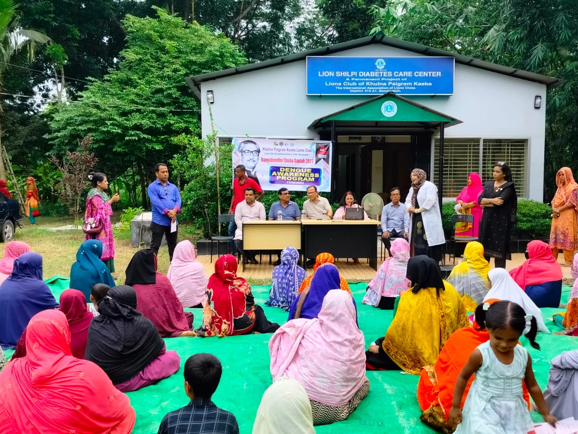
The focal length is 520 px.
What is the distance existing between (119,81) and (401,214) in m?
15.1

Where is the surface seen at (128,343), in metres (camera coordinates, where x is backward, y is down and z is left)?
(-4.16, 1.02, 1.29)

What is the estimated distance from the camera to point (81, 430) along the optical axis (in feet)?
10.3

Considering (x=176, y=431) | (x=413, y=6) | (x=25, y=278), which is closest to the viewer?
(x=176, y=431)

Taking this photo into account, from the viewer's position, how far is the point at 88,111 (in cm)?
1851

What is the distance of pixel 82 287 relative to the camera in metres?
6.18

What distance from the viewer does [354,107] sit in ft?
37.9

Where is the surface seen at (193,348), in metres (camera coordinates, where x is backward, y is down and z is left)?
(-5.30, 1.35, 0.98)

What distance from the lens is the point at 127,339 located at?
4157 millimetres

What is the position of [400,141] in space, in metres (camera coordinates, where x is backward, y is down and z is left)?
(-15.35, -2.25, -3.33)

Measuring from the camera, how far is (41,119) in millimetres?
22540

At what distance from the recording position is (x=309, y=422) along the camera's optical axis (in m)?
1.92

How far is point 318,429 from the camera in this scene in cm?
356

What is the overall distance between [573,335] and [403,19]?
1597 centimetres

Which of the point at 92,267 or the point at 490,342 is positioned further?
the point at 92,267

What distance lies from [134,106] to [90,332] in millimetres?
15987

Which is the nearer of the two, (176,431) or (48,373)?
(176,431)

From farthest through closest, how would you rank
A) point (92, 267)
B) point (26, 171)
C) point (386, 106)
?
point (26, 171)
point (386, 106)
point (92, 267)

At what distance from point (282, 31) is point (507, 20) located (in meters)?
16.7

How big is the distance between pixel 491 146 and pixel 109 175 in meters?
14.8

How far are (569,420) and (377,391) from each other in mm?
1795

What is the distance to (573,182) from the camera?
27.1 feet
